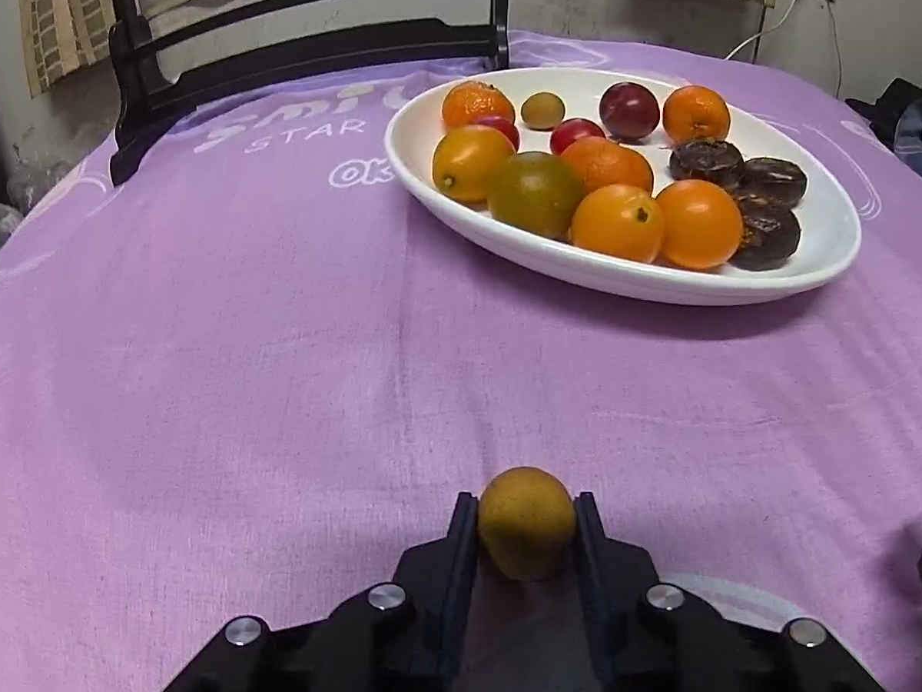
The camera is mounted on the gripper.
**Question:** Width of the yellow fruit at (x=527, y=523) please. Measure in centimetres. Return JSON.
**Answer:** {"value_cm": 2.3}

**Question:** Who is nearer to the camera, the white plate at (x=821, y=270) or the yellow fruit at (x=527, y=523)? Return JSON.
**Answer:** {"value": "yellow fruit"}

